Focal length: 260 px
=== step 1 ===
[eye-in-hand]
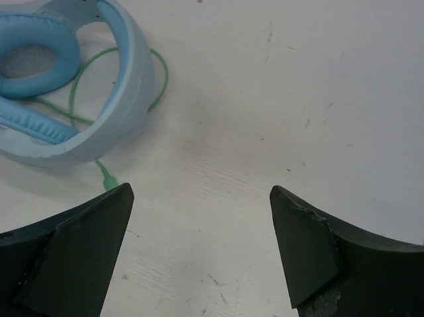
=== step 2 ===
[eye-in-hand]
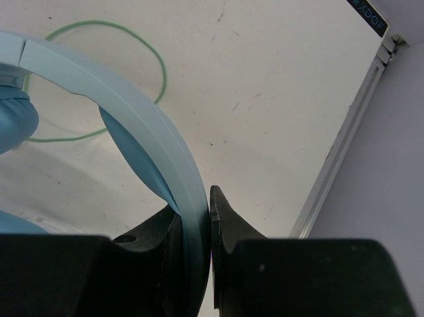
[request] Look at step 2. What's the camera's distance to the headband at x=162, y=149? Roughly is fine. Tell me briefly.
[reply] Maybe 9cm.
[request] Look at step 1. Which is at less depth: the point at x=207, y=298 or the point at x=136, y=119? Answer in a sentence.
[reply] The point at x=136, y=119 is closer.
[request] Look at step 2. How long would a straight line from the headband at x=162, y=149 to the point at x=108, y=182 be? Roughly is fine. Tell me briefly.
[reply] Somewhere around 27cm.
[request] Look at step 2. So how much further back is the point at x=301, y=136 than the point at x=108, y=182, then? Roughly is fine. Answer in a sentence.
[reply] The gap is 10cm.
